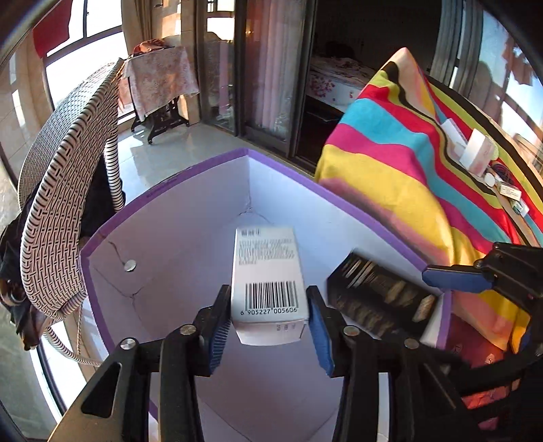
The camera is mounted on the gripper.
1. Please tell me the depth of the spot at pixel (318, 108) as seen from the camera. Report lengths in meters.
1.563 m
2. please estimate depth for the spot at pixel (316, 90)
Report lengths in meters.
1.456 m
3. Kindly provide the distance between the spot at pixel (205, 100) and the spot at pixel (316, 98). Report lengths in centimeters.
95.0 cm
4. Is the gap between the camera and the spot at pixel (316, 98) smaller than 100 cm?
No
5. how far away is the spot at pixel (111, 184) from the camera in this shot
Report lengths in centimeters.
31.3 cm
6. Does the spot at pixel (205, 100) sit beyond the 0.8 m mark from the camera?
Yes
